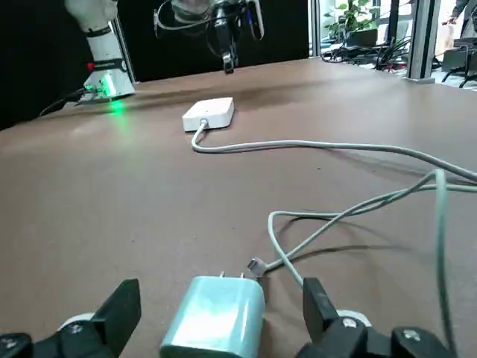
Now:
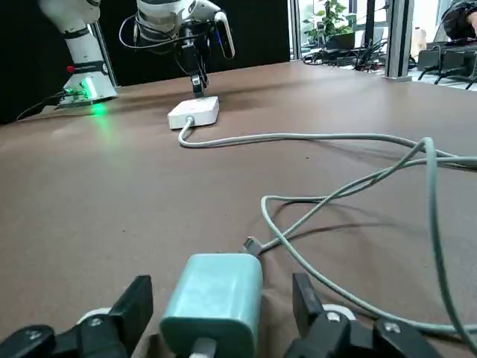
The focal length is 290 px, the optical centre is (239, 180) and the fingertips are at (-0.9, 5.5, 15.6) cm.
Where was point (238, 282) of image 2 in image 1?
[238, 311]
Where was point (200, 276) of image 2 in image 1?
[201, 301]
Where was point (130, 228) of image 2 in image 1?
[138, 238]
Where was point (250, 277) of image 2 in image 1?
[250, 305]
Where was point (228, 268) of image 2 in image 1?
[229, 294]
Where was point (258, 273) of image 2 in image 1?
[260, 300]
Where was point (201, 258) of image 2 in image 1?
[203, 281]
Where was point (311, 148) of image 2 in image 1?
[325, 157]
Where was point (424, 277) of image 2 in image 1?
[432, 310]
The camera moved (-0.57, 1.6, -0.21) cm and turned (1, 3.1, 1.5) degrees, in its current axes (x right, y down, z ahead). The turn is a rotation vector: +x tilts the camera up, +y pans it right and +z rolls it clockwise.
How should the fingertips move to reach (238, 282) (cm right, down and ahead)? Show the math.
Same point in image 1: (238, 311)
Lens distortion: small
Corrected for the turn = (238, 311) rotated by (-1, -3.1, -1.5) degrees = (226, 318)
Parallax in y = 318 − 282 = 36 px
Pixels from centre = 318 − 180 = 138 px
Depth = (focal length × move down − pixels from centre × move ahead) / parallax = (290 × 1.6 − 138 × (-0.21)) / 36 = (464 − (-28.98)) / 36 = 492.98 / 36 = 13.7 cm
Right of the camera = (x − centre x) × depth / focal length = (238 − 239) × 13.7 / 290 = 0.0 cm
Down from the camera = (y − centre y) × depth / focal length = (282 − 180) × 13.7 / 290 = 4.8 cm
Offset = (right, down, depth) − fingertips = (0.0, 4.8, 13.7) − (-0.9, 5.5, 15.6) = (0.9, -0.7, -1.9) cm
Between the fingers? yes
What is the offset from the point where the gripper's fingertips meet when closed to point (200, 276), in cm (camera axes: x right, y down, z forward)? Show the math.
Same point in image 1: (201, 301)
Lens distortion: small
Corrected for the turn = (201, 301) rotated by (-1, -3.1, -1.5) degrees = (188, 309)
Parallax in y = 309 − 276 = 33 px
Pixels from centre = 309 − 180 = 129 px
Depth = (focal length × move down − pixels from centre × move ahead) / parallax = (290 × 1.6 − 129 × (-0.21)) / 33 = (464 − (-27.09)) / 33 = 491.09 / 33 = 14.9 cm
Right of the camera = (x − centre x) × depth / focal length = (200 − 239) × 14.9 / 290 = -2.0 cm
Down from the camera = (y − centre y) × depth / focal length = (276 − 180) × 14.9 / 290 = 4.9 cm
Offset = (right, down, depth) − fingertips = (-2.0, 4.9, 14.9) − (-0.9, 5.5, 15.6) = (-1.1, -0.6, -0.7) cm
Between the fingers? yes
